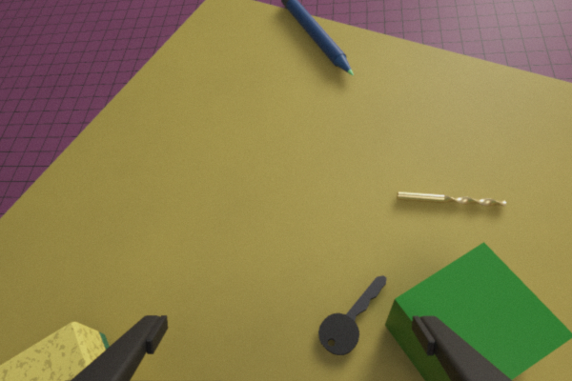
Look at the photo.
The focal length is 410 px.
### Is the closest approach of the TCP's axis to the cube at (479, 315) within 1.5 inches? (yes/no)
No

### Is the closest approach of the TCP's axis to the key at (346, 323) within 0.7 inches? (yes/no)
No

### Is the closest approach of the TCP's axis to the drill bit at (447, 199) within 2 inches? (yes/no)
No

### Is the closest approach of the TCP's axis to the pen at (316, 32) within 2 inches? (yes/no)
No

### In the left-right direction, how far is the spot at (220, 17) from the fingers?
0.059 meters left

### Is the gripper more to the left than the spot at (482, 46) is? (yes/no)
Yes

